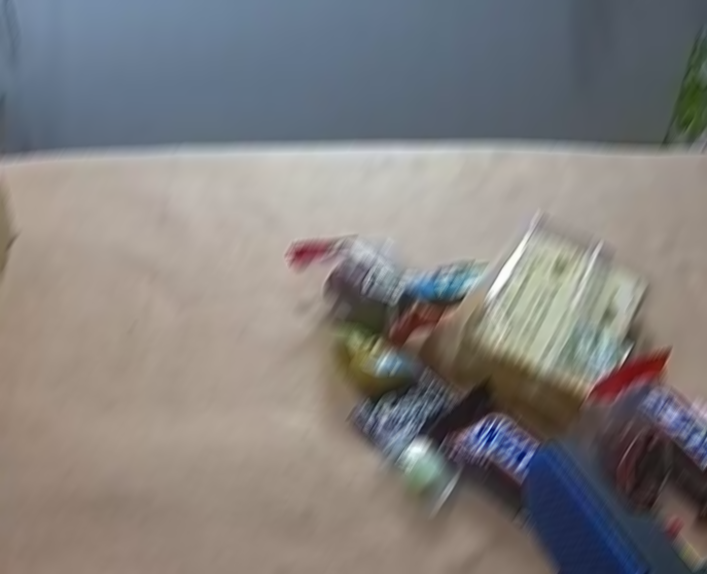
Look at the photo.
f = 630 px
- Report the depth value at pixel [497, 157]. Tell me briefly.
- The depth of pixel [497, 157] is 47.9 cm.
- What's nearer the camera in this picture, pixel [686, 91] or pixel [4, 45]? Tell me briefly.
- Measured from the camera, the closer of pixel [686, 91] and pixel [4, 45] is pixel [4, 45].
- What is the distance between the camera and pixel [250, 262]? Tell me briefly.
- Pixel [250, 262] appears at a camera distance of 36.0 cm.
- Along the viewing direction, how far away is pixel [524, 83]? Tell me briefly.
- The estimated depth of pixel [524, 83] from the camera is 92.4 cm.
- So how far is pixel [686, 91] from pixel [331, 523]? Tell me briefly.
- The Euclidean distance from pixel [686, 91] to pixel [331, 523] measures 105.4 cm.
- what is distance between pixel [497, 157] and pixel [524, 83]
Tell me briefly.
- The distance separating pixel [497, 157] and pixel [524, 83] is roughly 51.7 cm.
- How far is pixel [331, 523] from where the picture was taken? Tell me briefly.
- Pixel [331, 523] is at a depth of 24.6 cm.
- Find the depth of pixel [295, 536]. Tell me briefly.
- The distance from the camera to pixel [295, 536] is 24.0 cm.
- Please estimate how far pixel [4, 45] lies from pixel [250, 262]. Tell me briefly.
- The direct distance between pixel [4, 45] and pixel [250, 262] works out to 61.8 cm.
